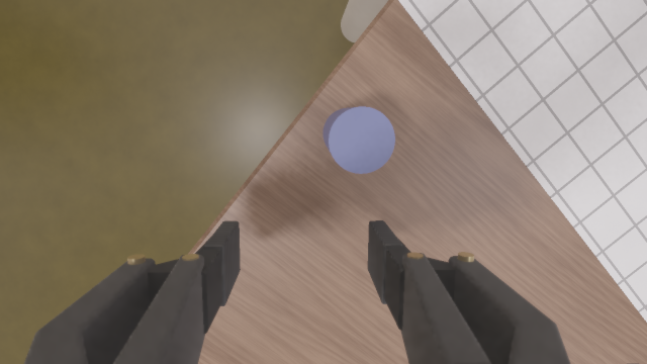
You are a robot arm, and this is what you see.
### Say how far point (x=609, y=43) is from the cylinder at (x=359, y=139). A rough figure will do.
Point (x=609, y=43) and the cylinder at (x=359, y=139) sit about 0.14 m from each other.

### Say how far point (x=280, y=185) is from point (x=12, y=305). A rough figure will do.
Point (x=280, y=185) and point (x=12, y=305) sit about 1.31 m from each other.

### Say how far point (x=624, y=68) is from point (x=305, y=152). A rough figure will do.
Point (x=624, y=68) and point (x=305, y=152) sit about 0.16 m from each other.

### Say how far point (x=118, y=197) is from point (x=475, y=80). A rough figure will do.
Point (x=118, y=197) and point (x=475, y=80) sit about 1.10 m from each other.

### How much distance separates the camera from the cylinder at (x=359, y=139)? A rough figure will do.
The distance from the camera to the cylinder at (x=359, y=139) is 0.14 m.

### Point (x=475, y=80) — depth? A rough figure will do.
The camera depth at point (x=475, y=80) is 0.19 m.

### Point (x=305, y=152) or point (x=12, y=305): which one is farther away from the camera?
Of the two, point (x=305, y=152) and point (x=12, y=305), the farther is point (x=12, y=305).

### Depth comparison between point (x=624, y=68) and point (x=118, y=197): which is farther?
Of point (x=624, y=68) and point (x=118, y=197), the more distant from the viewpoint is point (x=118, y=197).

